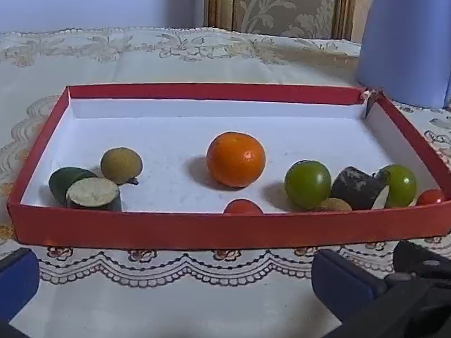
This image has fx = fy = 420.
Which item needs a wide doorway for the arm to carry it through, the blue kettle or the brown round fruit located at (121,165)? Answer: the blue kettle
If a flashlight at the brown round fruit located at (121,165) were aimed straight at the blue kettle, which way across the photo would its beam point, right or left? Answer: right
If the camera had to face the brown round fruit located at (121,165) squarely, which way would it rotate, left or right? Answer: left
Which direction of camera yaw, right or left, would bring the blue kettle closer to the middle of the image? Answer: right
